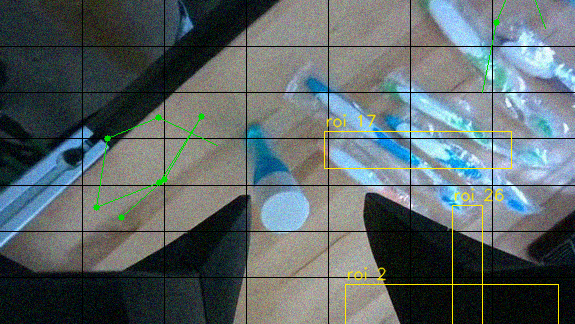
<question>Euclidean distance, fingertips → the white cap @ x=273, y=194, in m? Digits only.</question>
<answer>0.020</answer>
